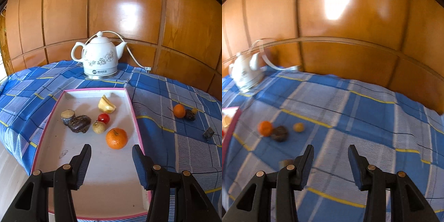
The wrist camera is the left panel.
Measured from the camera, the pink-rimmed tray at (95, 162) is 169 millimeters away.
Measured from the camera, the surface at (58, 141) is 197 millimeters away.
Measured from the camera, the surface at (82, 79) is 414 millimeters away.
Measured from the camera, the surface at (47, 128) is 197 millimeters away.
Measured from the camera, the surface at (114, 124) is 236 millimeters away.
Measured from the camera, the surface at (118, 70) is 492 millimeters away.
